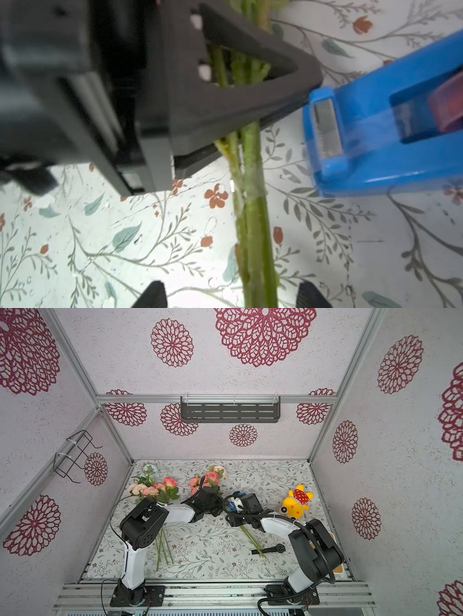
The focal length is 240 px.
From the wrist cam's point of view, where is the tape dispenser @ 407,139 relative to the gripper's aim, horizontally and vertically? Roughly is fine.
Roughly 8 cm right and 5 cm up.

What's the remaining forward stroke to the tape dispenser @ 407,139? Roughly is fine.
3 cm or so.

